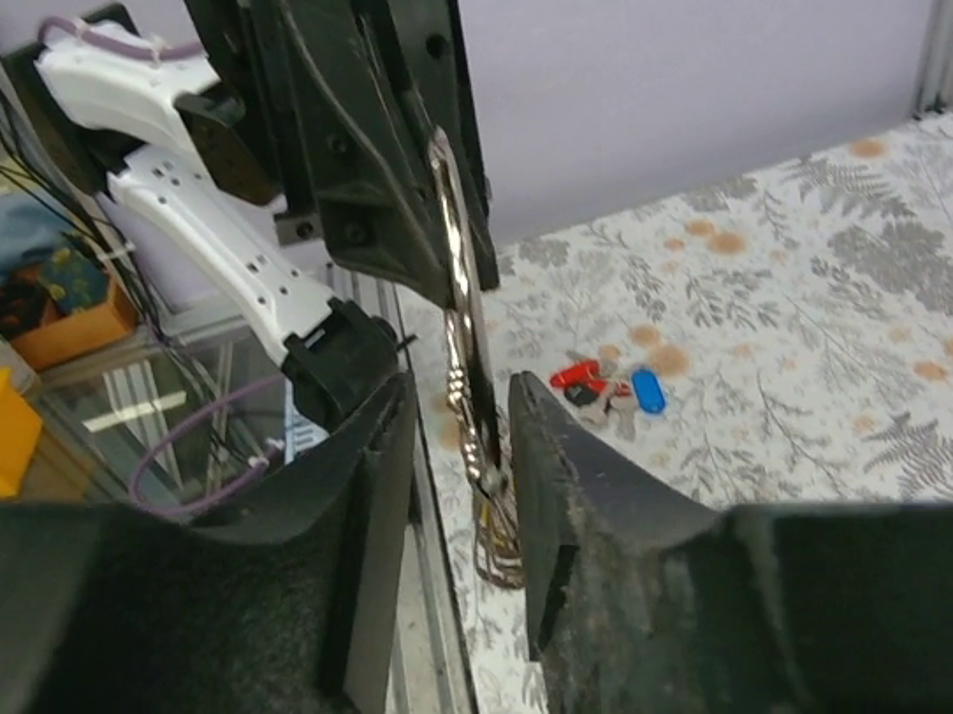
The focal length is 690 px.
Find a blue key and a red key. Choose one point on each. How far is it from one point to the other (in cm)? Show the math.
Blue key: at (646, 387), depth ≈ 60.6 cm
Red key: at (579, 371), depth ≈ 63.5 cm
Difference across the image ≈ 5.5 cm
Depth difference = 63.5 - 60.6 = 2.9 cm
Straight-line distance = √(difference across the image² + depth difference²) = √(5.5² + 2.9²) = 6.2 cm
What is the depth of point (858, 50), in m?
0.826
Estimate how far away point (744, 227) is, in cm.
74.9
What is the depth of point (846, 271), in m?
0.665
